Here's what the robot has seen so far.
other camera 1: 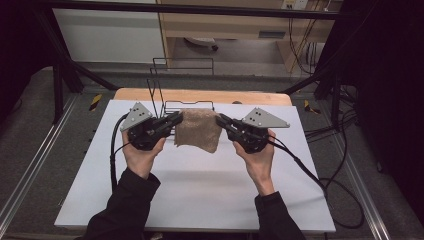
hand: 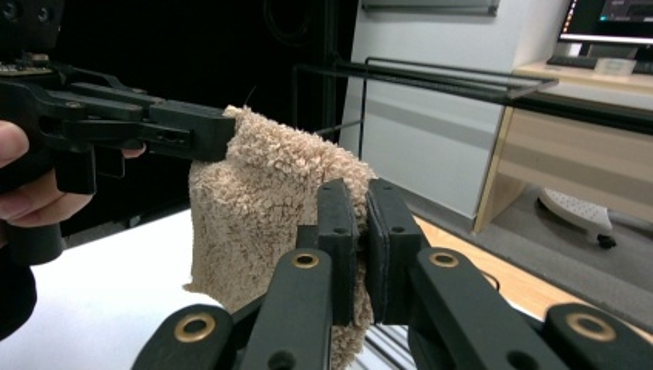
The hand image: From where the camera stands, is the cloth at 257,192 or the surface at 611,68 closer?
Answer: cloth at 257,192
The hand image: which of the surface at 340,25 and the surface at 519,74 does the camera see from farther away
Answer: surface at 340,25
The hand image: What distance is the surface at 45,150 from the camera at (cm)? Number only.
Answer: 16.6
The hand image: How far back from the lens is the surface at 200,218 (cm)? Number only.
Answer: 18.0
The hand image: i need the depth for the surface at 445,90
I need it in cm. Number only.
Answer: 112.1
